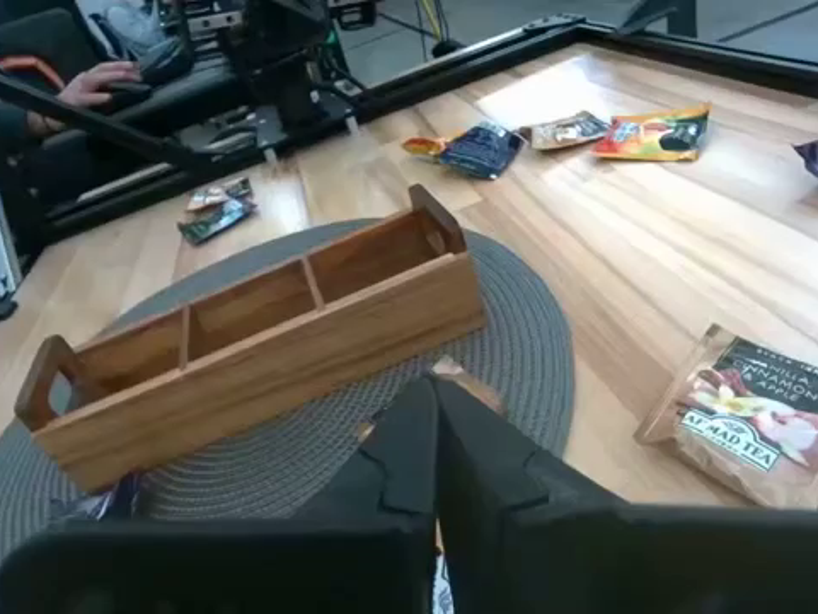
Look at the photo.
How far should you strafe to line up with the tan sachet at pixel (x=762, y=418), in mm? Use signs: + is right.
137

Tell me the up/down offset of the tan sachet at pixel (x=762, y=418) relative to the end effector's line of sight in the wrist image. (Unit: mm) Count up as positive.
-58

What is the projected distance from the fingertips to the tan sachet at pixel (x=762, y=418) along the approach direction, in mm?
88

